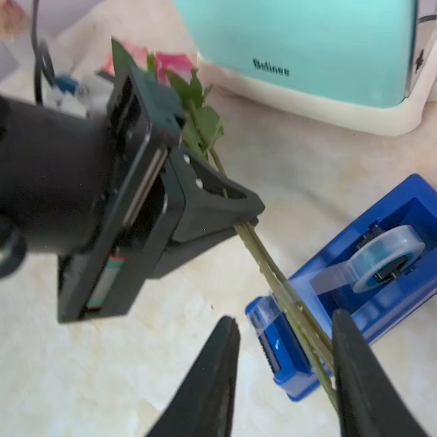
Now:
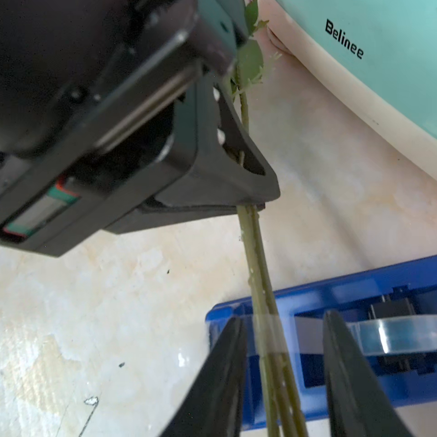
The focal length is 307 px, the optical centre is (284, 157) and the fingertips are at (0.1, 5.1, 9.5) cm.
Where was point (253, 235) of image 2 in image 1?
[254, 241]
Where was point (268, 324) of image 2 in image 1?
[282, 289]
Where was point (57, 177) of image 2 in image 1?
[108, 253]
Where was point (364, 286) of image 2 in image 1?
[348, 235]
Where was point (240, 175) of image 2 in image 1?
[225, 202]
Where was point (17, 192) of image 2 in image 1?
[88, 274]
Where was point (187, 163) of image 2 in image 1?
[182, 206]
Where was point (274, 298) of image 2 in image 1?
[286, 275]
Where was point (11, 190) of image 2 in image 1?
[84, 274]
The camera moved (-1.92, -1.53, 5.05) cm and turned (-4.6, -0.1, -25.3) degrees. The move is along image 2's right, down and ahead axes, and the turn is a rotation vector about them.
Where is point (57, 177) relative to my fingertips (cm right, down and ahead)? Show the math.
Match in image 1: (108, 253)
Lens distortion: small, but non-square pixels can throw off triangulation
Estimated depth: about 8.2 cm
Right of the camera = (x - centre x) * depth / focal length = (57 - 284) * 8.2 / 307 = -6.1 cm
Down from the camera = (y - centre y) * depth / focal length = (177 - 157) * 8.2 / 307 = 0.5 cm
Offset = (right, down, depth) - fingertips = (-6.1, 0.5, 8.2) - (0.1, 5.1, 9.5) = (-6.2, -4.6, -1.3) cm
Would closing now pinch that exact spot? no
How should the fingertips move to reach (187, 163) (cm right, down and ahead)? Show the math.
Match in image 1: (182, 206)
Lens distortion: small, but non-square pixels can throw off triangulation
Estimated depth: about 8.6 cm
Right of the camera = (x - centre x) * depth / focal length = (187 - 284) * 8.6 / 307 = -2.7 cm
Down from the camera = (y - centre y) * depth / focal length = (163 - 157) * 8.6 / 307 = 0.2 cm
Offset = (right, down, depth) - fingertips = (-2.7, 0.2, 8.6) - (0.1, 5.1, 9.5) = (-2.8, -4.9, -0.9) cm
Would closing now pinch that exact spot? no
